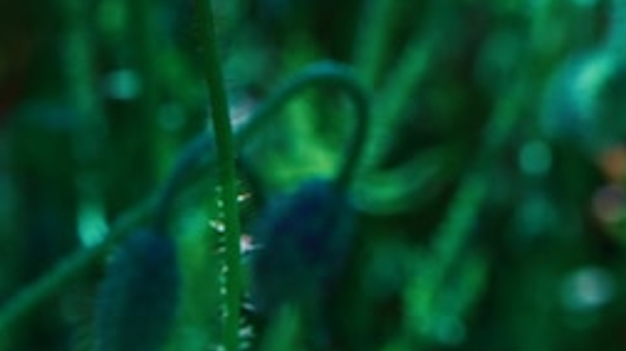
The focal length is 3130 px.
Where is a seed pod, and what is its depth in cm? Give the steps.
Location: (300, 243)
Edge pixels: (263, 310), (335, 184)
Size in the image = sqrt((335 - 263)^2 + (310 - 184)^2) = 145 px
Real size ≈ 1.8 cm
Depth = focal length * real size / size in the image = 3130 * 1.8 / 145 = 38.9 cm
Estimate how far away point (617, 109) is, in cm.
47.3
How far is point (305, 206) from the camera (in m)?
0.38
